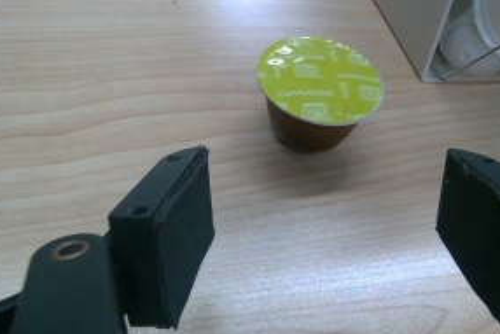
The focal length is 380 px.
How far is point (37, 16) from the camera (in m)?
0.20
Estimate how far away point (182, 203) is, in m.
0.08
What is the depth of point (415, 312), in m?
0.14
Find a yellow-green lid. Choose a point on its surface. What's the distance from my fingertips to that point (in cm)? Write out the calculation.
Where the fingertips would meet: pixel (319, 163), depth ≈ 10.8 cm
Yellow-green lid: pixel (319, 79), depth ≈ 15.4 cm
Forward = object depth − fingertip depth = 15.4 − 10.8 = 4.6 cm
Right of the fingertips ≈ 0.2 cm
Down from the fingertips ≈ -3.6 cm
Distance = √(forward² + right² + down²) = √(4.6² + 0.2² + (-3.6)²) = 5.8 cm
